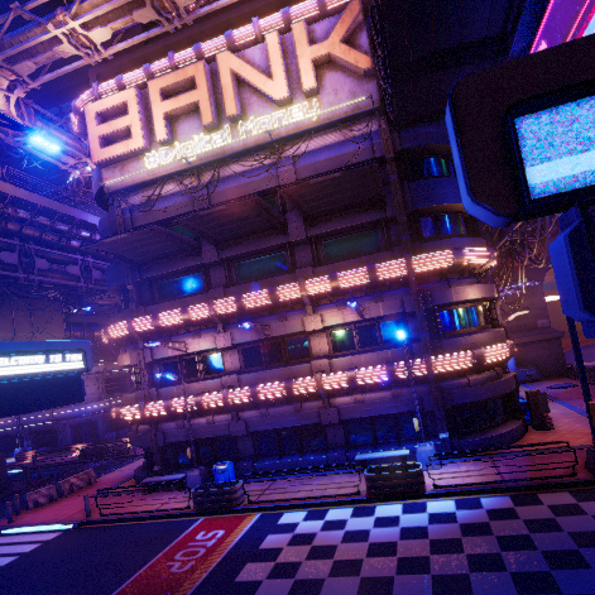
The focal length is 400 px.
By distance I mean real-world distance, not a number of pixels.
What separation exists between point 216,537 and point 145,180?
59.6ft

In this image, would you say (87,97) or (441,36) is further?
(87,97)

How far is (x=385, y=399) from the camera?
1899 cm

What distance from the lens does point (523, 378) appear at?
34.5m

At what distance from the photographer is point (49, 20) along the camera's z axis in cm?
2159

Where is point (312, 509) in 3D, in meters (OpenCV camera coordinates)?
(0.61, 8.34, 15.21)

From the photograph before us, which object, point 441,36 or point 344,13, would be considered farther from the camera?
point 344,13

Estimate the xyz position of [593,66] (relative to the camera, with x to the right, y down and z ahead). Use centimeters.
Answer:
(163, -126, 227)

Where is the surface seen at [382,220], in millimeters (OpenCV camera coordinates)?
(4196, -3709, 20054)

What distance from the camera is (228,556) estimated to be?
496 inches

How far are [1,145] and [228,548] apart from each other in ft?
236

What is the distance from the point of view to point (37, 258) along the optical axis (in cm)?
2863

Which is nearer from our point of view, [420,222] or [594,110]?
[594,110]

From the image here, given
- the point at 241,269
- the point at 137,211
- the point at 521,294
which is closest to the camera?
the point at 241,269

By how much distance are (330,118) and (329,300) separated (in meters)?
8.70

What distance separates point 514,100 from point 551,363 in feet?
132

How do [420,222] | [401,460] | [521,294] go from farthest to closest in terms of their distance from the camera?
[521,294] → [420,222] → [401,460]

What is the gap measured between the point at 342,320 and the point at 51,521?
17299mm

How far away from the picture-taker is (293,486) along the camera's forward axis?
17795 millimetres

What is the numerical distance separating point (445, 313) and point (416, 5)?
482 inches

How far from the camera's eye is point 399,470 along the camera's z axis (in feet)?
49.3

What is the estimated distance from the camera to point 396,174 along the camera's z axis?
19724mm

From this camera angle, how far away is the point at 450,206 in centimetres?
1985
